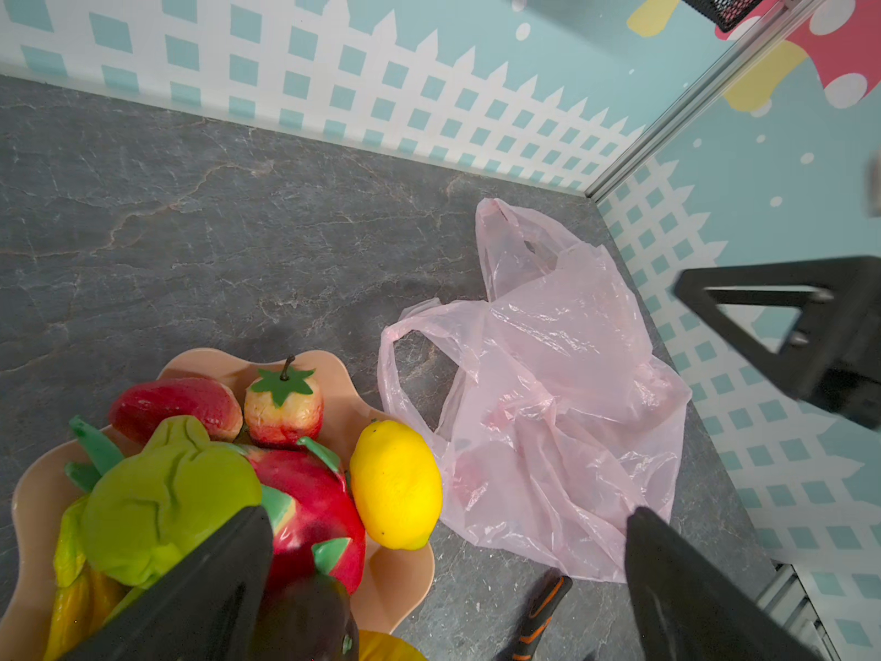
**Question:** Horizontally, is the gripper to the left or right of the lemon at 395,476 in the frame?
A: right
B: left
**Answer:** A

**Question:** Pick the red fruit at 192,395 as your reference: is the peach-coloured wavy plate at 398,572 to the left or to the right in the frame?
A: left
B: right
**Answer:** B

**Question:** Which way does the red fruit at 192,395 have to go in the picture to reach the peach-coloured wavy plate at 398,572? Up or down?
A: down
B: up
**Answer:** A

